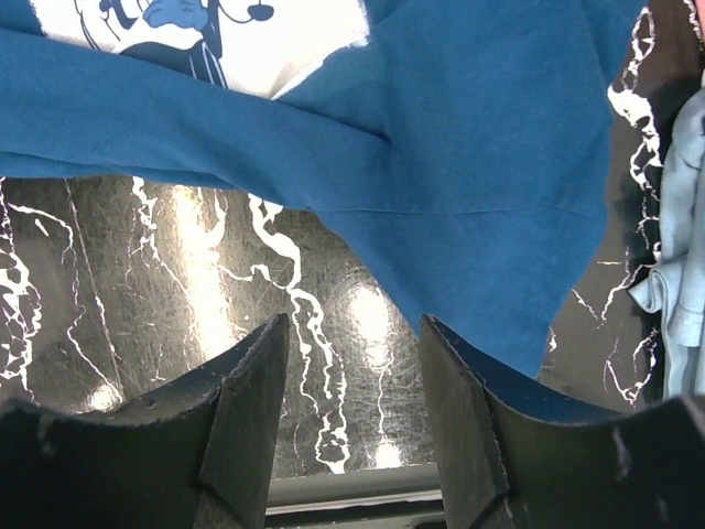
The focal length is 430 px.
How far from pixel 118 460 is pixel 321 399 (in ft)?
0.843

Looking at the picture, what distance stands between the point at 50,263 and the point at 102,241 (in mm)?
37

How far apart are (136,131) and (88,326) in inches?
5.30

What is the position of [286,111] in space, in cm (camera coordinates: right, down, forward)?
(-3.6, -8.1, 22.2)

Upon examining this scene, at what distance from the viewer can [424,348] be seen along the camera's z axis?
0.449ft

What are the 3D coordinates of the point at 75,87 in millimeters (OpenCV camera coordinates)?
(-147, -95, 222)

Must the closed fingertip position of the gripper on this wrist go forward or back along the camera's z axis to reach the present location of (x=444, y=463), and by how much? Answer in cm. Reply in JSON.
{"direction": "back", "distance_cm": 4.1}

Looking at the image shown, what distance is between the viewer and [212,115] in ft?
0.724

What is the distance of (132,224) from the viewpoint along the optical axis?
25.9 cm

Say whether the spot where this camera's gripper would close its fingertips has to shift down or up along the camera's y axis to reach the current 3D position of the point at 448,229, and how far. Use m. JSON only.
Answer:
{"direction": "up", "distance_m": 0.041}

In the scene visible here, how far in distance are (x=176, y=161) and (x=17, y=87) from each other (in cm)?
9.1

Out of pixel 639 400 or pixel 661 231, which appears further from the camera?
pixel 639 400

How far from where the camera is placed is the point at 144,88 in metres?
0.224

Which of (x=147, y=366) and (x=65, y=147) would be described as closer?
(x=65, y=147)

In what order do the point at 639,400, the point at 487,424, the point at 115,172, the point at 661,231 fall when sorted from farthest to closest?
the point at 639,400
the point at 661,231
the point at 115,172
the point at 487,424

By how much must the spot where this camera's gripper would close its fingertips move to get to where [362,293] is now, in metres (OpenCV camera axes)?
(0.006, -0.004, 0.127)

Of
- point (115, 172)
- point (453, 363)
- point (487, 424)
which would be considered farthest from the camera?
point (115, 172)

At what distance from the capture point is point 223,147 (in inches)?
8.79

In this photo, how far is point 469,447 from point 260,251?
8.07 inches

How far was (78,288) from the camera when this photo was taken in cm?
26.9

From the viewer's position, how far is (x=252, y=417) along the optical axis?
0.323 ft

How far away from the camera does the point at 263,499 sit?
0.367 ft

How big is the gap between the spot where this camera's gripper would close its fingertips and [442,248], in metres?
0.104

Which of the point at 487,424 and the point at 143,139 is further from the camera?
the point at 143,139

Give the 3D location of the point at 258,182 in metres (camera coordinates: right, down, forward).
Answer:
(-0.053, -0.047, 0.232)

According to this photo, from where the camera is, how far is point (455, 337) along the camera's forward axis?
0.119 metres

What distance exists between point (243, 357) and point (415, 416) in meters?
0.225
